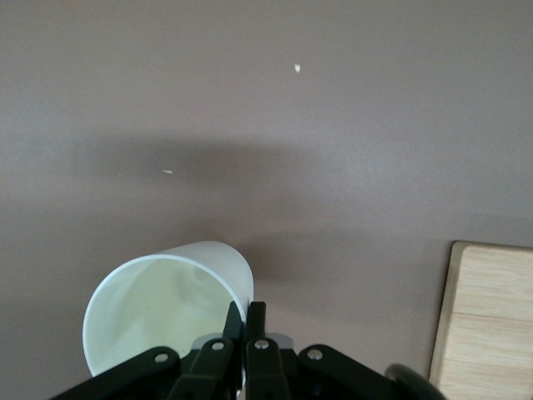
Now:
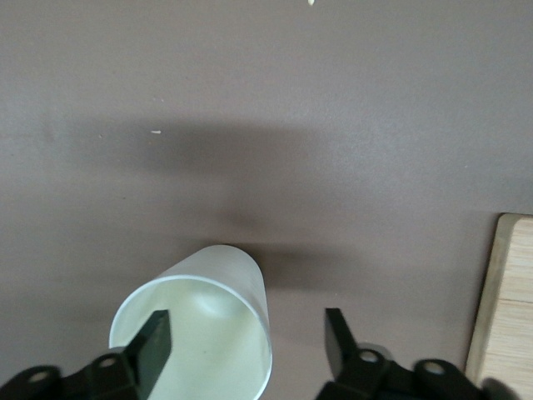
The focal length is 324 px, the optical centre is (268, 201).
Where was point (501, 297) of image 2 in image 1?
[455, 311]
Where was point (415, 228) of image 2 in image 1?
[385, 252]
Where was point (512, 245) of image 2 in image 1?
[462, 268]
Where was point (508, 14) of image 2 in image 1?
[454, 82]
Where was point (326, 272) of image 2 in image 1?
[310, 288]
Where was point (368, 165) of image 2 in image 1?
[345, 199]
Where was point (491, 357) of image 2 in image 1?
[449, 363]
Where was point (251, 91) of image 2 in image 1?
[249, 137]
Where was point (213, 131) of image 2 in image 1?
[216, 169]
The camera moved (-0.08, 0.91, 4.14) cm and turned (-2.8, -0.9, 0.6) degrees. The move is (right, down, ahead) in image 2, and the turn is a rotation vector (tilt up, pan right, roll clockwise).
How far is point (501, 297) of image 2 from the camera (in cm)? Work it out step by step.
In image 1: (455, 311)
Lens distortion: small
With the camera's turn undone = (455, 311) rotated by (2.8, 0.9, -0.6) degrees = (460, 293)
Disparity in x = 460 - 501 = -41 px
Pixels from centre = 460 - 268 = 192 px
Depth = (focal length · move right - pixels from centre · move ahead) / disparity = (324 · (-0.08) - 192 · 4.14) / (-41) = (-25.92 - 794.88) / (-41) = -820.8 / (-41) = 20.0 cm
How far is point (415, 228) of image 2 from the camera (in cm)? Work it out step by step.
In image 1: (385, 252)
Lens distortion: small
With the camera's turn undone = (385, 252) rotated by (2.8, 0.9, -0.6) degrees = (390, 235)
Disparity in x = 390 - 415 = -25 px
Pixels from centre = 390 - 268 = 122 px
Depth = (focal length · move right - pixels from centre · move ahead) / disparity = (324 · (-0.08) - 122 · 4.14) / (-25) = (-25.92 - 505.08) / (-25) = -531 / (-25) = 21.2 cm
